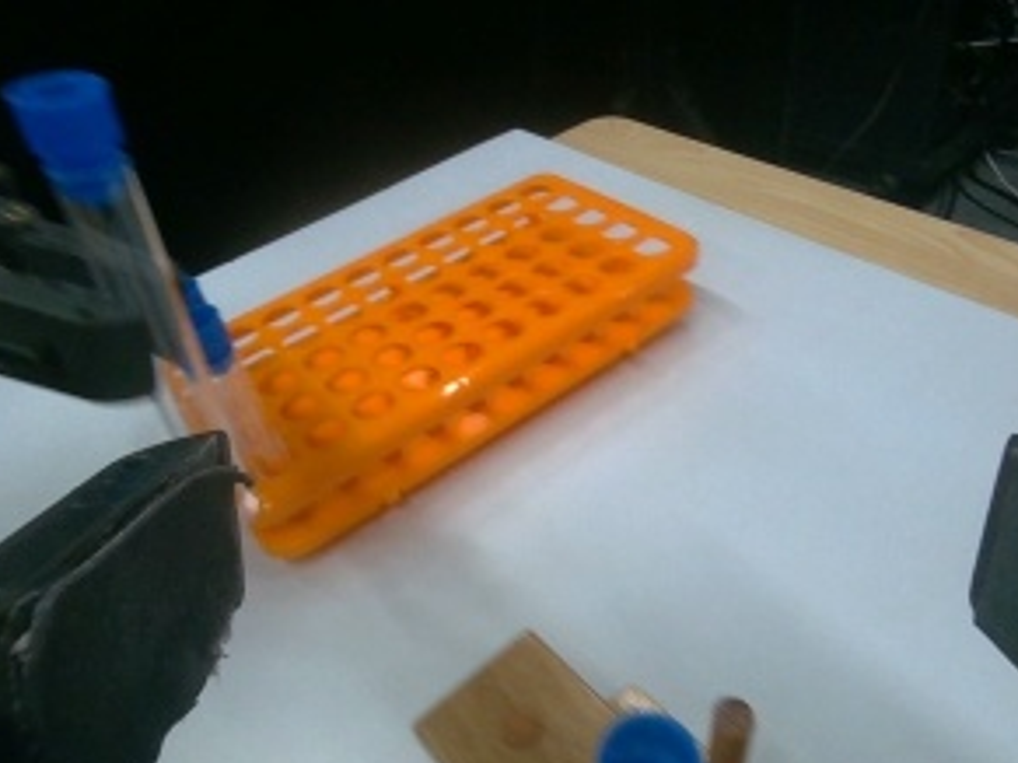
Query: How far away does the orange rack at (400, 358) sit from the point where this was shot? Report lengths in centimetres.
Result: Depth: 33.3 cm.
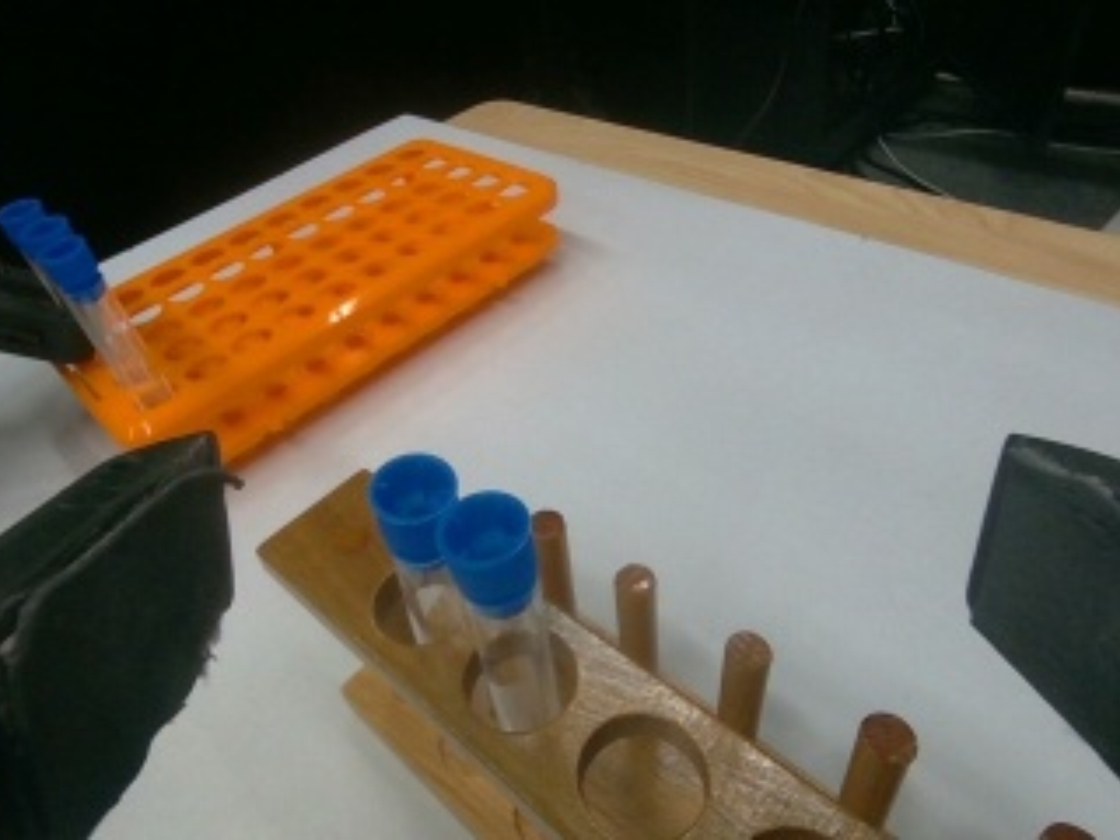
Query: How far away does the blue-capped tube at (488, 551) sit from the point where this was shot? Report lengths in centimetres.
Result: Depth: 13.2 cm.
